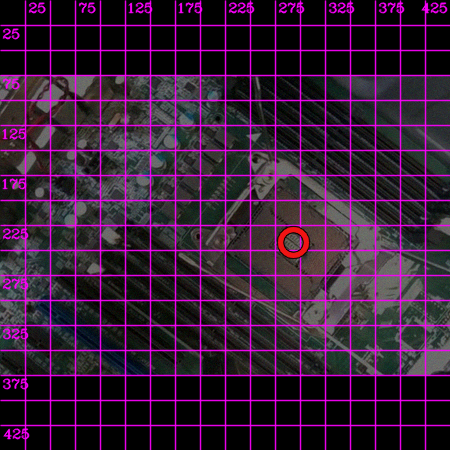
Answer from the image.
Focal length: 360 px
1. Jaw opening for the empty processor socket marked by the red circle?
It's about 5.7 cm across.
